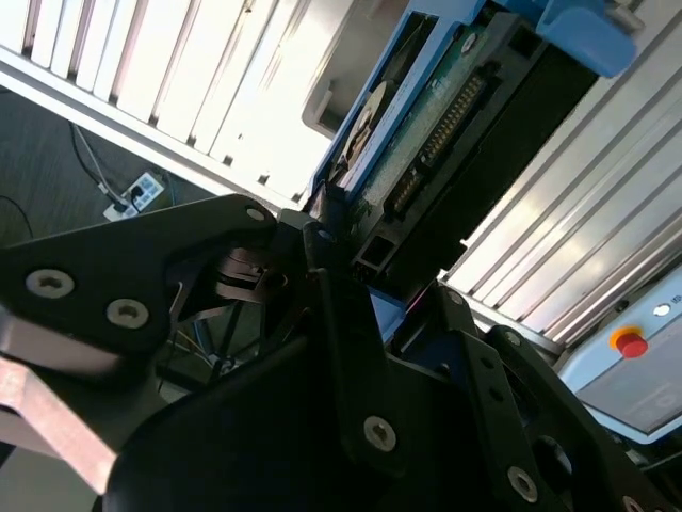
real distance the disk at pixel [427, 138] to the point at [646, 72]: 0.396 meters.
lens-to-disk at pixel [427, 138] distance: 0.107 meters.
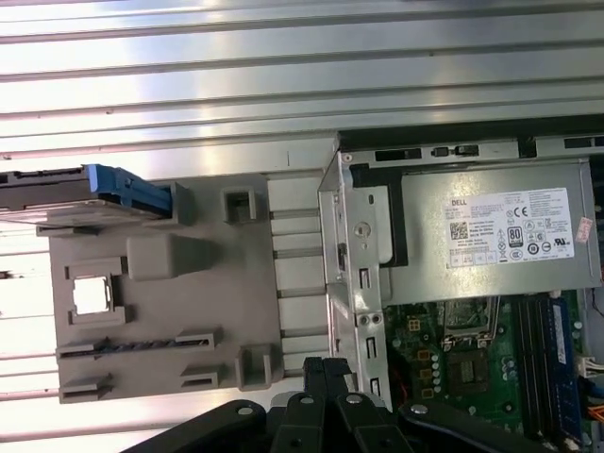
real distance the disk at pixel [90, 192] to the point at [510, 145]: 0.247 meters.
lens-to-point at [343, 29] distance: 0.388 meters.
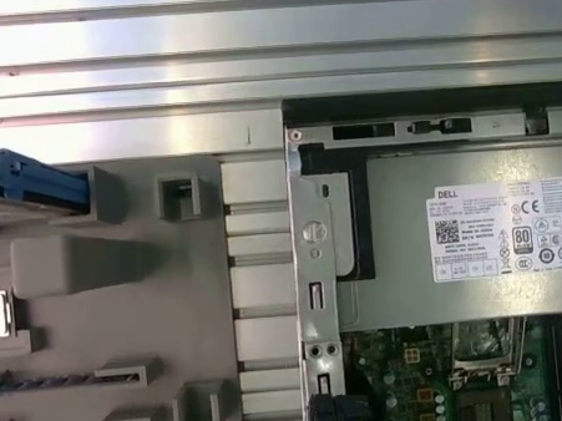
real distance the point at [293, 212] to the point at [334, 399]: 0.078 meters.
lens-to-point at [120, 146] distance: 0.386 meters.
